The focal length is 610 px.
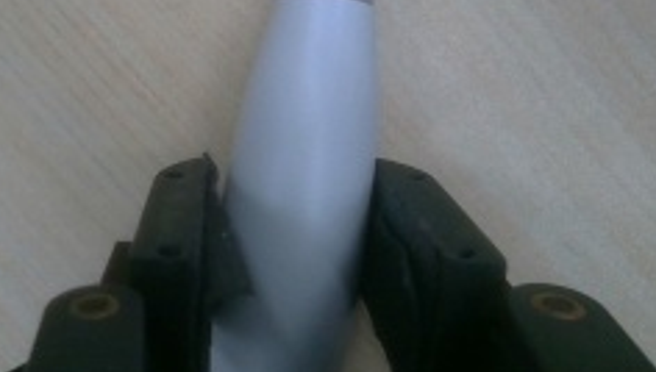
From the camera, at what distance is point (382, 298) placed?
0.295 ft

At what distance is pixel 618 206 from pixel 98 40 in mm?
106

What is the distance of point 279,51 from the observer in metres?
0.086

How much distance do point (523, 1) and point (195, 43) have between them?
6.3 centimetres

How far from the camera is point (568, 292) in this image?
7.7 centimetres

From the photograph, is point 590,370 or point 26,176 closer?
point 590,370

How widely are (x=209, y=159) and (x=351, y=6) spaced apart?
0.044 m

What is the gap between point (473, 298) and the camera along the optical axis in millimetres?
76

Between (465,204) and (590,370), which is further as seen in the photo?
(465,204)

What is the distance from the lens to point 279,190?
8.6cm

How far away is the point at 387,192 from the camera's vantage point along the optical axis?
0.300 feet

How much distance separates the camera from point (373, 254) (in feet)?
0.302

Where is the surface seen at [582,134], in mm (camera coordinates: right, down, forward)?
(48, -10, 124)

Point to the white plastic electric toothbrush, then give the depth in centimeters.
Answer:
(309, 112), 8.5 centimeters

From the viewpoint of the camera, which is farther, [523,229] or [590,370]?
[523,229]

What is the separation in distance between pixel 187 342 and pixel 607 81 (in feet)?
0.310

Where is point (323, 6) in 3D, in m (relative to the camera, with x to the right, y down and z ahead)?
(-0.001, -0.025, 0.086)

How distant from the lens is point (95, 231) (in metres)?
0.116
